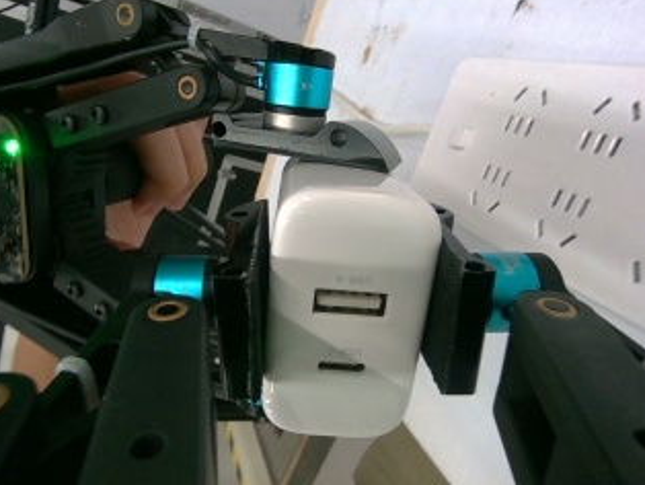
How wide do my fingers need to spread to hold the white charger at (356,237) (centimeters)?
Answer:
3.0
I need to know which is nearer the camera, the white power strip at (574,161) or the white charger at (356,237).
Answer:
white charger
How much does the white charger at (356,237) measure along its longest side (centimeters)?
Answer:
5.6
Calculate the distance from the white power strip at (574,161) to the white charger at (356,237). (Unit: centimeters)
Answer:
15.1
